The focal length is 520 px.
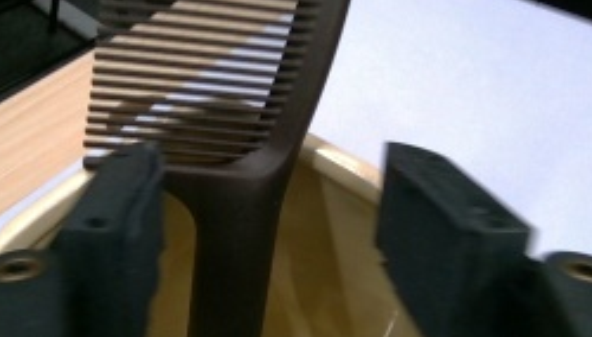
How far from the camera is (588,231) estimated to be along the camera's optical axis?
0.833ft

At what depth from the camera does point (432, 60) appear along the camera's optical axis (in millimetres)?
336

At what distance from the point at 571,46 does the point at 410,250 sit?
325mm

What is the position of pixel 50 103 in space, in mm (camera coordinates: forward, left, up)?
(315, 157, 42)

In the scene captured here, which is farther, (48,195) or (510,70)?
(510,70)

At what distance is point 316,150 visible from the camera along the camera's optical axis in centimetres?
11.2

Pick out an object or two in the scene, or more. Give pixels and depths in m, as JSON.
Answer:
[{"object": "dark brown comb", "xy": [233, 77], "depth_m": 0.101}]

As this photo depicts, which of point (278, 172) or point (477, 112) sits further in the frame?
point (477, 112)

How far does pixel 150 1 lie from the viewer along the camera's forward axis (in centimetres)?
9.8

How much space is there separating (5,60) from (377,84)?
4.246 ft

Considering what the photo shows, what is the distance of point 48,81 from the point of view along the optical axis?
33.0cm

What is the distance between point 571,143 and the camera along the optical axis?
11.58 inches

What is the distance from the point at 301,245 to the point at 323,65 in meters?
0.060

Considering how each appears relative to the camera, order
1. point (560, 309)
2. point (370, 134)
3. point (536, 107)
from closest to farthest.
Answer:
point (560, 309) < point (370, 134) < point (536, 107)

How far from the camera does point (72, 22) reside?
4.575 feet

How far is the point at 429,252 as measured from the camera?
0.276 ft

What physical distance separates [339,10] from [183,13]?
0.099ft

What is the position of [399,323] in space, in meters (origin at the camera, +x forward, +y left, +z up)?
(0.119, -0.023, -0.035)
